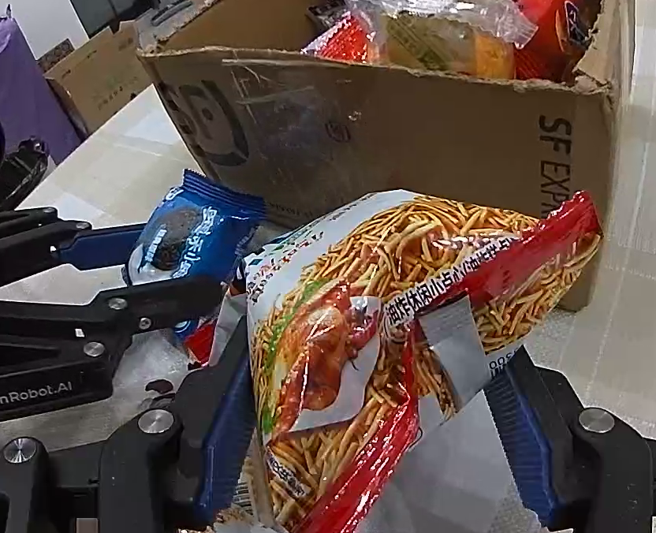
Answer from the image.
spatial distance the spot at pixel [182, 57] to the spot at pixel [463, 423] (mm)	189
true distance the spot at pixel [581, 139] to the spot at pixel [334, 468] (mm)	103
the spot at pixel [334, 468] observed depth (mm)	85
